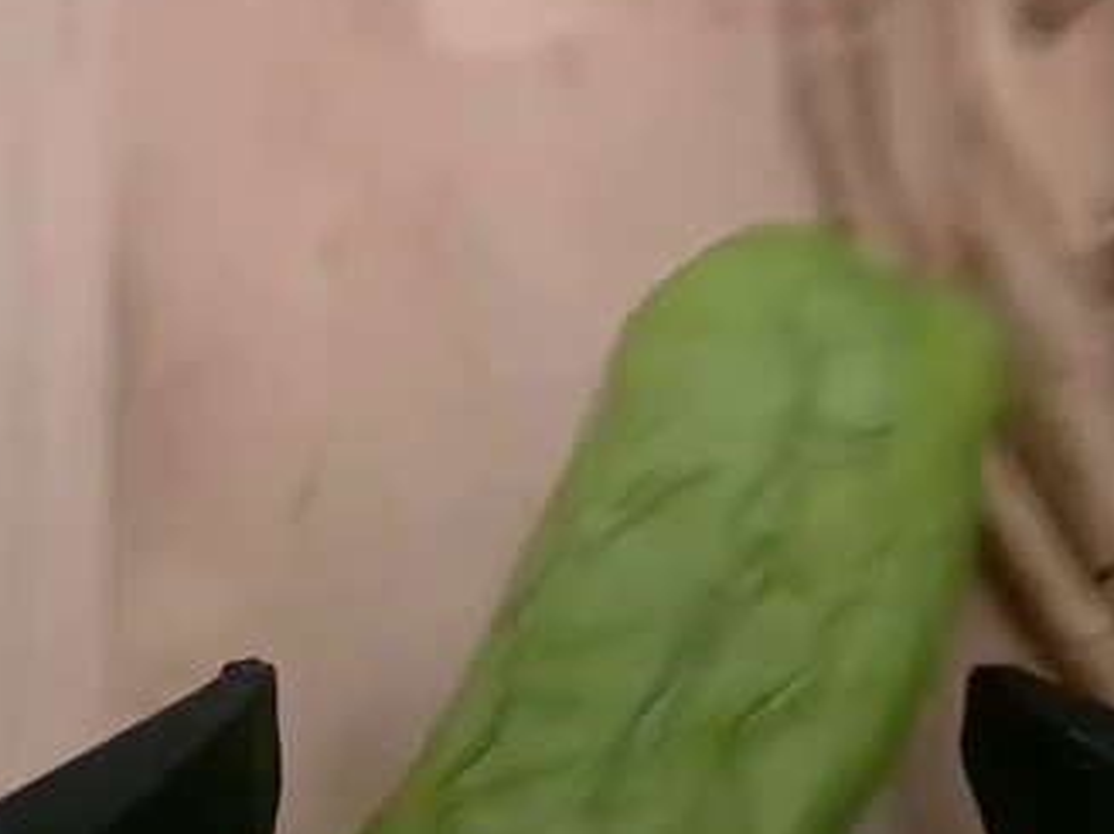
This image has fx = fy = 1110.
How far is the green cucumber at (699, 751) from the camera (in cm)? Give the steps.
Real span ≈ 3.6 cm
Opposite edges: (485, 640), (850, 830)
Apparent span = √((850 - 485)² + (830 - 640)²) = 411 px
Distance = focal length × real span / apparent span = 1110 × 3.6 / 411 = 9.7 cm
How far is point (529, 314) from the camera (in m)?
0.146
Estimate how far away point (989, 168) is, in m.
0.135
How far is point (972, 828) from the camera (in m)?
0.128
